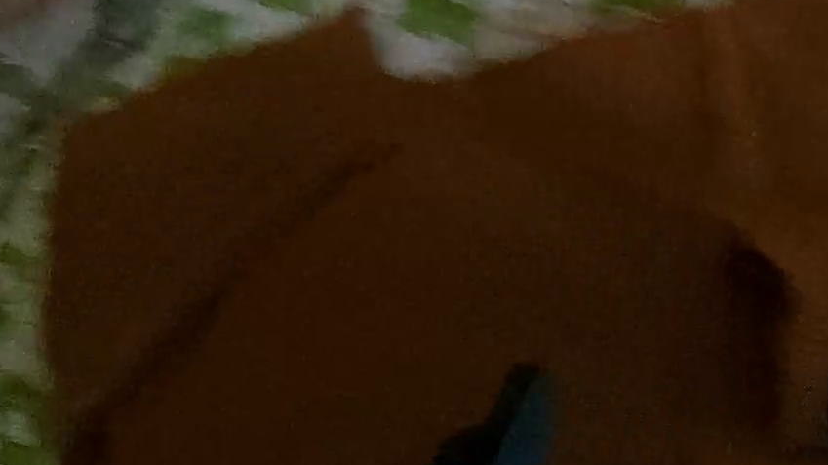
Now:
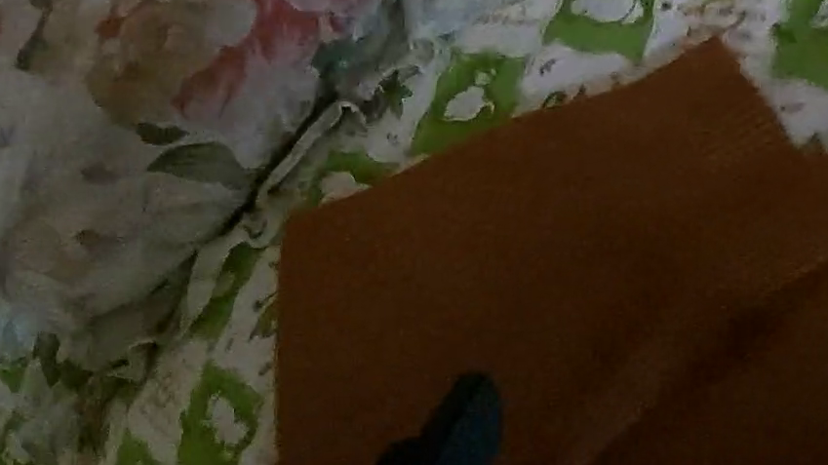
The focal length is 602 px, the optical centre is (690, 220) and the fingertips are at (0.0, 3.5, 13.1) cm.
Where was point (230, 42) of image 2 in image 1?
out of view
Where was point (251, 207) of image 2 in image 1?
[40, 122]
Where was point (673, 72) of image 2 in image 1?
[326, 25]
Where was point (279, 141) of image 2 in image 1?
[64, 71]
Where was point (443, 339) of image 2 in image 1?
[128, 219]
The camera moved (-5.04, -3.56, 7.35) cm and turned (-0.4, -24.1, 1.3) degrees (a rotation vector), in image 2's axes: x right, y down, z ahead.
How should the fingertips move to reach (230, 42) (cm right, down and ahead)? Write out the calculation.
Same point in image 1: out of view, so can't triangulate
Depth ≈ 17.7 cm
Right of the camera ≈ -18.0 cm
Down from the camera ≈ -7.0 cm
Offset = (right, down, depth) − fingertips = (-18.0, -7.0, 17.7) − (0.0, 3.5, 13.1) = (-18.0, -10.5, 4.6) cm
Between the fingers? no
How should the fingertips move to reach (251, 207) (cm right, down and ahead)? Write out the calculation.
Same point in image 1: (40, 122)
Lens distortion: too large to triangulate
Depth ≈ 19.3 cm
Right of the camera ≈ -17.5 cm
Down from the camera ≈ -0.5 cm
Offset = (right, down, depth) − fingertips = (-17.5, -0.5, 19.3) − (0.0, 3.5, 13.1) = (-17.5, -4.0, 6.2) cm
Between the fingers? no
